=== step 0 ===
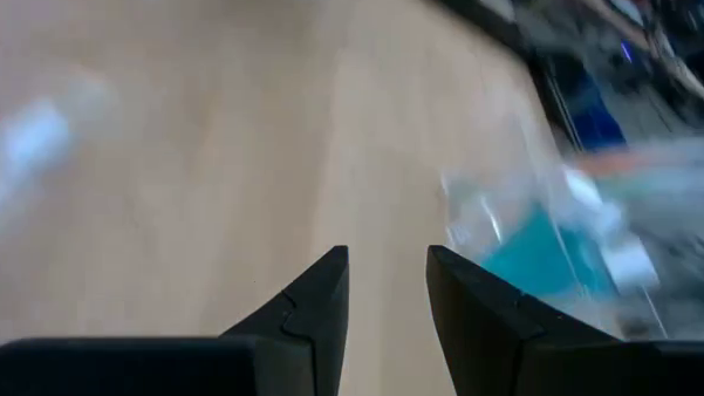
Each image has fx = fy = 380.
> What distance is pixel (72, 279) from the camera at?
14.8 cm
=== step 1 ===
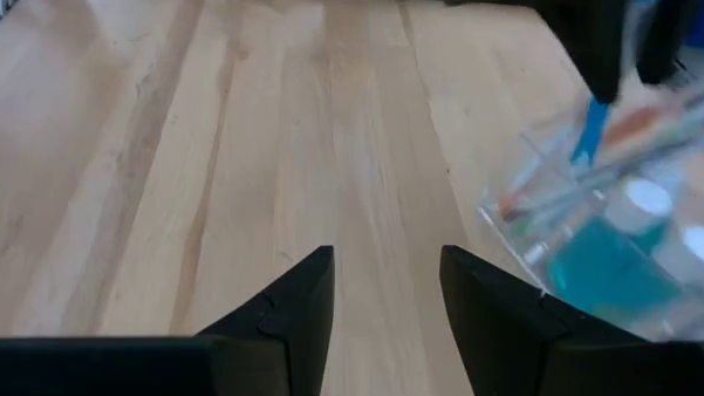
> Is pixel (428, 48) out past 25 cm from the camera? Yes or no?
Yes
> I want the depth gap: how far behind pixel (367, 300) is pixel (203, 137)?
6.5 cm
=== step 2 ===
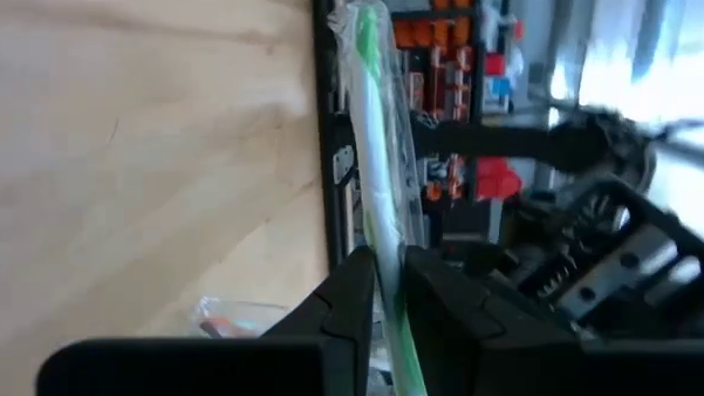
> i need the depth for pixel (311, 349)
3.5 cm
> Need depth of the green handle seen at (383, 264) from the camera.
10.2 cm
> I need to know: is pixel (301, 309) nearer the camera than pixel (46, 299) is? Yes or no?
Yes
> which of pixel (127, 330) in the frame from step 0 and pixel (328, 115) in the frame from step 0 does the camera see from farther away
Pixel (328, 115) in the frame from step 0
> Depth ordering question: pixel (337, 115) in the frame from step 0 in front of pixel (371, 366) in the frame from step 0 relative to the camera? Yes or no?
No
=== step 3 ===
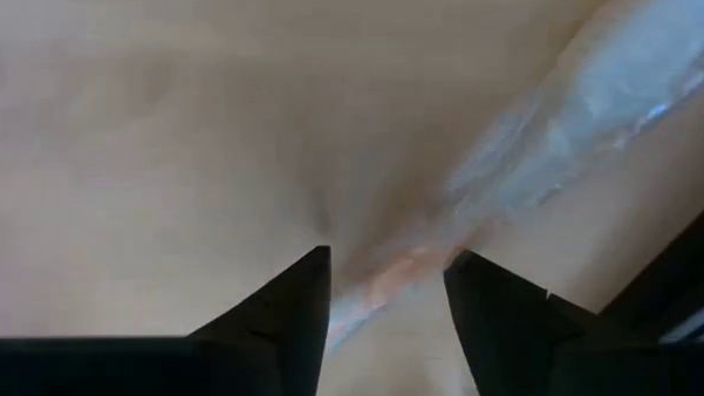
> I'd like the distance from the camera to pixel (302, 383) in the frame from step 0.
5.2 cm
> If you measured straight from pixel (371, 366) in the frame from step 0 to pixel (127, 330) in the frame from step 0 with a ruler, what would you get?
11.5 cm
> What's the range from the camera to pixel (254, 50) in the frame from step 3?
8.2 cm
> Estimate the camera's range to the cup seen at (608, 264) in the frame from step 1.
22.3 cm
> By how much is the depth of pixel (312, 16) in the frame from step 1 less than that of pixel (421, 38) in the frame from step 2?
187.8 cm
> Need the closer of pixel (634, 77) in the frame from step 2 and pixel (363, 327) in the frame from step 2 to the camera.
Pixel (363, 327) in the frame from step 2
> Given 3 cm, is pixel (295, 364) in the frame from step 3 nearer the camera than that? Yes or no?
No
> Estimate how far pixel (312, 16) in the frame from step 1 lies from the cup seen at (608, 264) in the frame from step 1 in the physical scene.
38.3 cm
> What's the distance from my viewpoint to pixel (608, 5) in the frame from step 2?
380.1 cm
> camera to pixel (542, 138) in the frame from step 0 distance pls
46.3 cm
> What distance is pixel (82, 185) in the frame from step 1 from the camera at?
26.6 cm
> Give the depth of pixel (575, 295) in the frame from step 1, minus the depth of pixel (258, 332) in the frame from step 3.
19.2 cm
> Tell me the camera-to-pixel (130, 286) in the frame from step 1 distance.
22.8 cm
